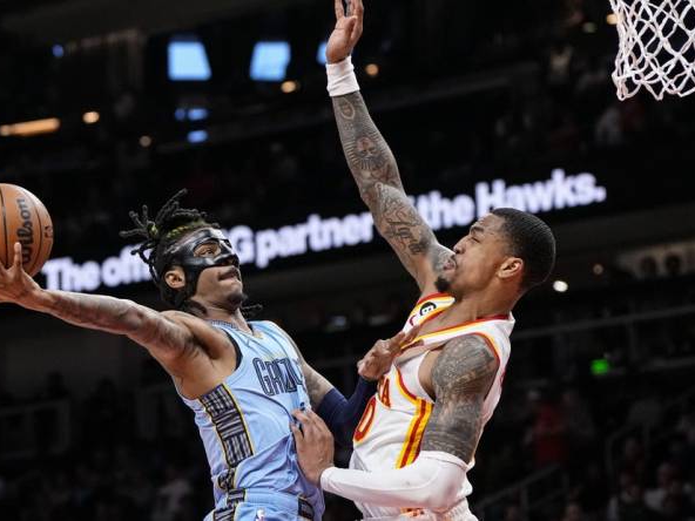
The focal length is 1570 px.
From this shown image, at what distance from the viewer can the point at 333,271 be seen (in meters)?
19.9

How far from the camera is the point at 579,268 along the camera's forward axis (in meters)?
20.3

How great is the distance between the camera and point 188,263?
6208 millimetres

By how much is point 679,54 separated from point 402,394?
2179 mm

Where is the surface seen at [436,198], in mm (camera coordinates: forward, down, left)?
(16223, -638, -917)

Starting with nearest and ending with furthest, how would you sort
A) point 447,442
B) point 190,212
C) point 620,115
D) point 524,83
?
1. point 447,442
2. point 190,212
3. point 620,115
4. point 524,83

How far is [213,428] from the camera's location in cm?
600

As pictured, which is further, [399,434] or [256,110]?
[256,110]

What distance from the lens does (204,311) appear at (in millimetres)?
6190

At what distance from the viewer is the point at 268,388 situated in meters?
6.02

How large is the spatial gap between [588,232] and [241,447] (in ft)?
42.9

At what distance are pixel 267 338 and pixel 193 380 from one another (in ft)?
1.47

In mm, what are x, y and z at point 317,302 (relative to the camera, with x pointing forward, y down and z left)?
(21715, 578, 415)

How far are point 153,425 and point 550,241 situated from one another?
12963mm

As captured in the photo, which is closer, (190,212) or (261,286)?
(190,212)

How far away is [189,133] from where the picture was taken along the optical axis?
68.2ft

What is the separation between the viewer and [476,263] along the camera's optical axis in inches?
228

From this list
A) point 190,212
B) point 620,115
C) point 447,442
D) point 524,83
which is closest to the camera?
point 447,442

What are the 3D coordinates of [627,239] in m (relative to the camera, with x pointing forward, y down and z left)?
(19.05, -0.25, -3.39)

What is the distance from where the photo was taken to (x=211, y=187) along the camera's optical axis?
19066mm

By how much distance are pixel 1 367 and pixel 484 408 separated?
1738 centimetres

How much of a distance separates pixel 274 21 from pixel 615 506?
35.3ft

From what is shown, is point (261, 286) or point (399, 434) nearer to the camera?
point (399, 434)
